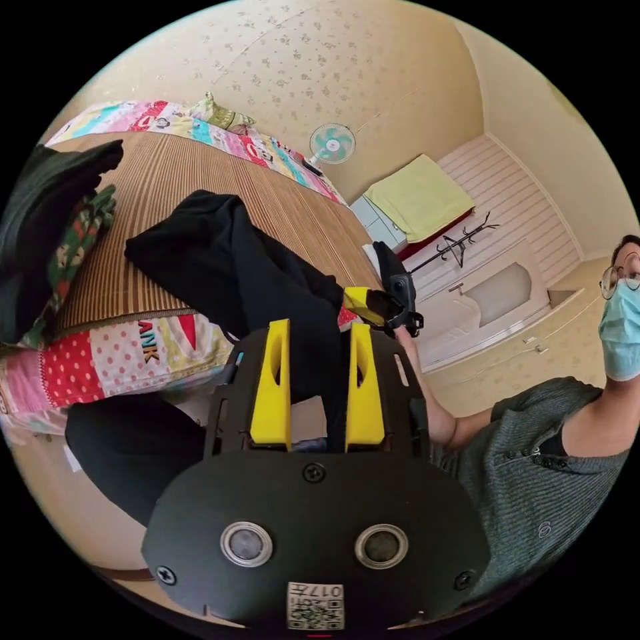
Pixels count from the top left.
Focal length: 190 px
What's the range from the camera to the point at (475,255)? 2307 mm
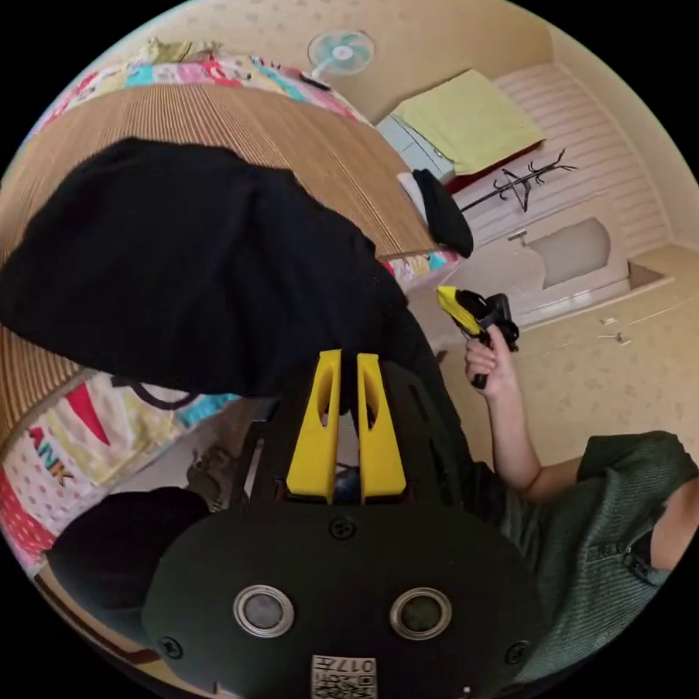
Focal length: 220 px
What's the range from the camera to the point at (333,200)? 549 mm
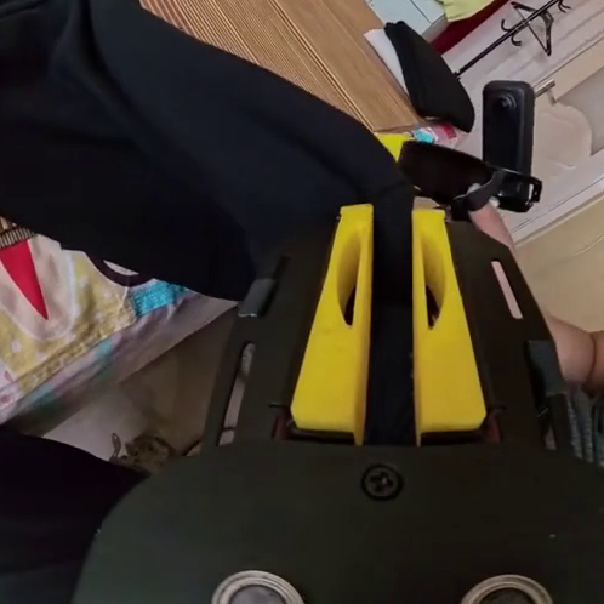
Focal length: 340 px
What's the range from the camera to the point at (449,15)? 1891 mm
